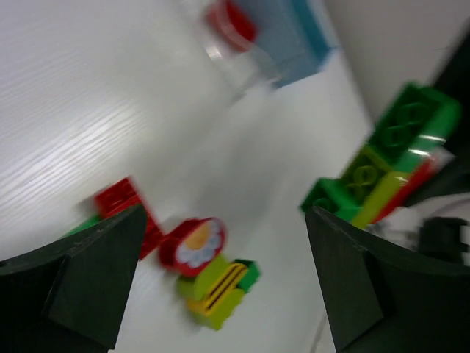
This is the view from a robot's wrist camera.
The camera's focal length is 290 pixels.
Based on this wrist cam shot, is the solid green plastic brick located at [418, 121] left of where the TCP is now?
No
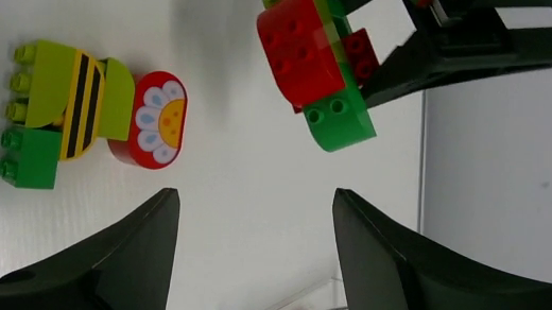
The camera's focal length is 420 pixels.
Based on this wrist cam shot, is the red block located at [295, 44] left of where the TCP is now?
No
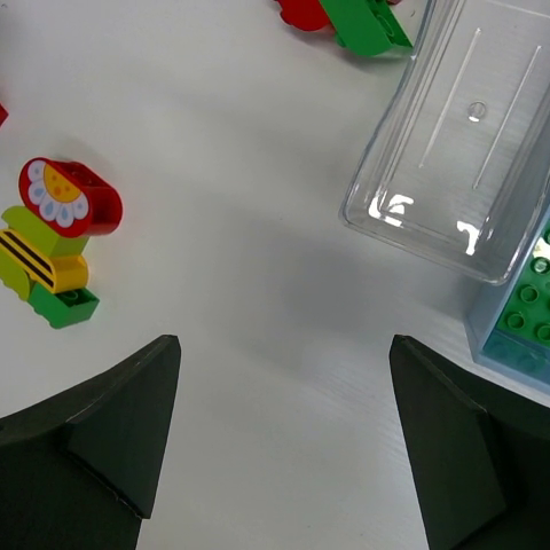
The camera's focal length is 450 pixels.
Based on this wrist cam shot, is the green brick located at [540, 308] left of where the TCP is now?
No
